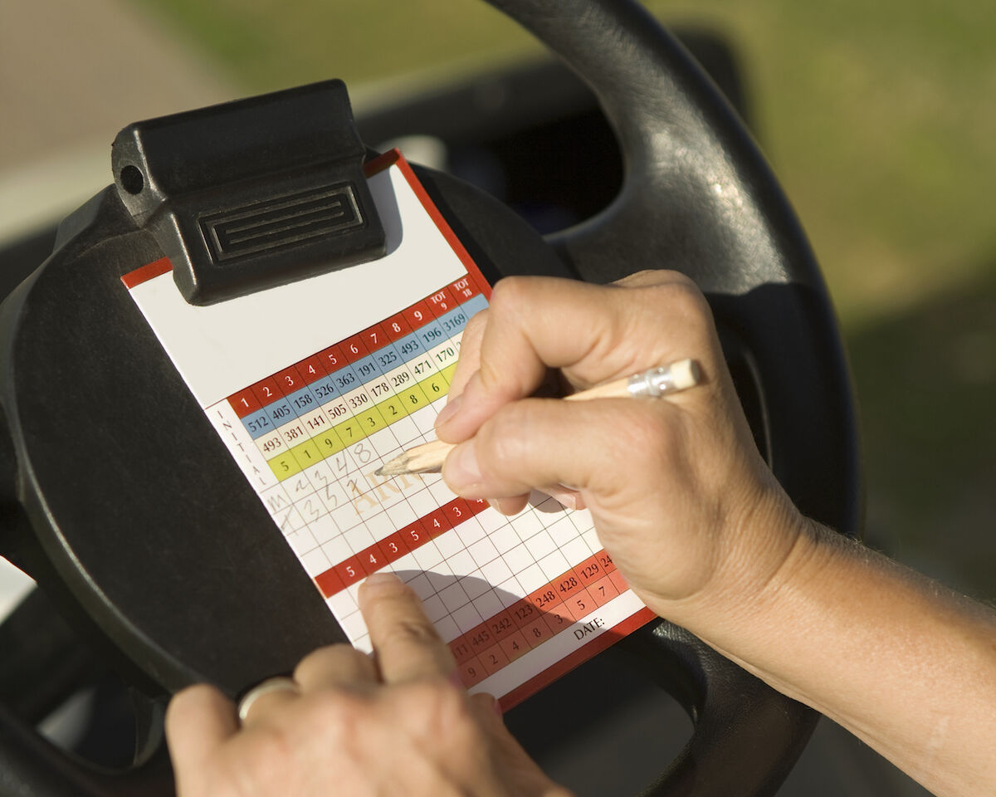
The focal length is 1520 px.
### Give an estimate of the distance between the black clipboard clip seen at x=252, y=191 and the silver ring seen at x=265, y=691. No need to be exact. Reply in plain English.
From the black clipboard clip seen at x=252, y=191 to the silver ring seen at x=265, y=691 it is 16 cm.

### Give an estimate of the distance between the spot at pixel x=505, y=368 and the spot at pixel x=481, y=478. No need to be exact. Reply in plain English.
From the spot at pixel x=505, y=368 to the spot at pixel x=481, y=478 it is 4 cm.

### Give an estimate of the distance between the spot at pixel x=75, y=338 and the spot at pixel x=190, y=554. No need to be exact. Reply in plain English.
From the spot at pixel x=75, y=338 to the spot at pixel x=190, y=554 it is 8 cm.

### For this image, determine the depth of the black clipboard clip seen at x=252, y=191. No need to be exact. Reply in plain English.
In camera coordinates, the black clipboard clip seen at x=252, y=191 has a depth of 50 cm.

